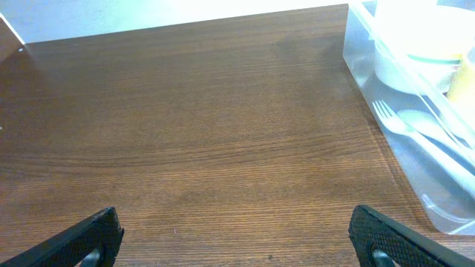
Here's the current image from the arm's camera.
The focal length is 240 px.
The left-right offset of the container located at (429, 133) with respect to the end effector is 15.5 cm to the right.
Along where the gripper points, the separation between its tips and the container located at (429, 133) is 10.3 cm.
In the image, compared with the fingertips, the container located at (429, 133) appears higher.
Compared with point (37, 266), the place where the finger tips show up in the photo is higher.
